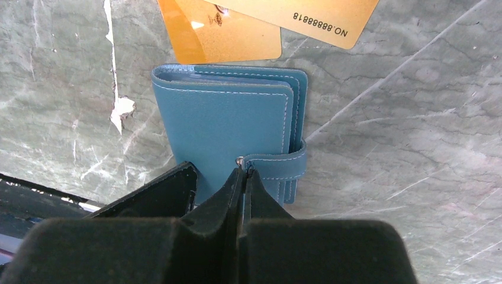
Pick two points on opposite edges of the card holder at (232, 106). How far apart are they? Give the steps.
Actual size ≈ 7.6 cm
Edges: (167, 133), (301, 135)
Size in the image = √((301 − 167)² + (135 − 133)²) = 134 px
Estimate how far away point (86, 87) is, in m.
0.155
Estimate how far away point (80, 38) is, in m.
0.134
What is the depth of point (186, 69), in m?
0.135
